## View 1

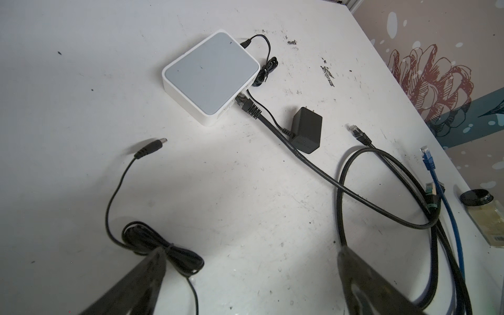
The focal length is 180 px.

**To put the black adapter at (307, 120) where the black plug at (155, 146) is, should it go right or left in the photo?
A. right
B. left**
B. left

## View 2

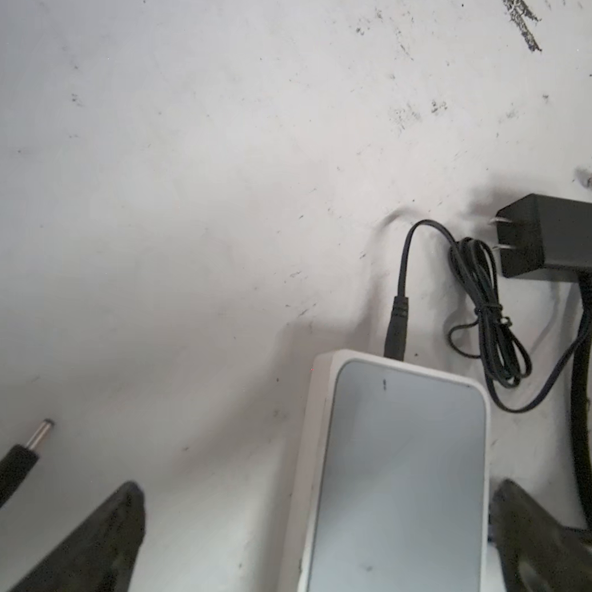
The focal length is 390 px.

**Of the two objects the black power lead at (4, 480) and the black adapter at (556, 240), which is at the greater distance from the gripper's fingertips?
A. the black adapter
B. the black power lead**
A. the black adapter

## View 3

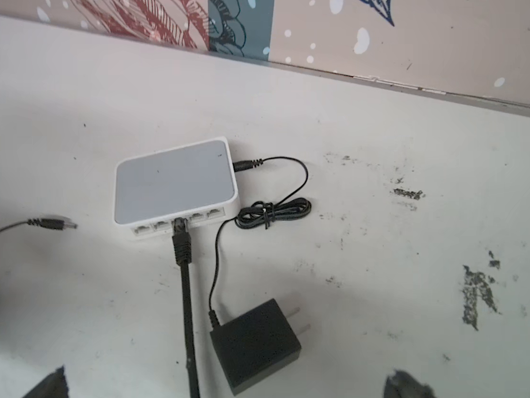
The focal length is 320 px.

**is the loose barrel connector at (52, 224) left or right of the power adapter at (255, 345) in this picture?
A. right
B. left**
B. left

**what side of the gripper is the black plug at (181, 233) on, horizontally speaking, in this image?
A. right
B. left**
B. left

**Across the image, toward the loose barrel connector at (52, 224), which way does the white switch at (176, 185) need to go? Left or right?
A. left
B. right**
A. left

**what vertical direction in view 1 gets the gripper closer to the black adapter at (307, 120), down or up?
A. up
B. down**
A. up

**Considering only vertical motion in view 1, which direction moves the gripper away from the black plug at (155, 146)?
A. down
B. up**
A. down

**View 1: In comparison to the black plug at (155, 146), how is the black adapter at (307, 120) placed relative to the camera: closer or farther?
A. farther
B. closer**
A. farther

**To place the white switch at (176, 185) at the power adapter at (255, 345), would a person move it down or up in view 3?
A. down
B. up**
A. down

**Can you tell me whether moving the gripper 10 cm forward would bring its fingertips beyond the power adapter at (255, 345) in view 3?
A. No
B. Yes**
B. Yes

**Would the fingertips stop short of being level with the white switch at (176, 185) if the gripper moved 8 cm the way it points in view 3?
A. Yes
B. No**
A. Yes

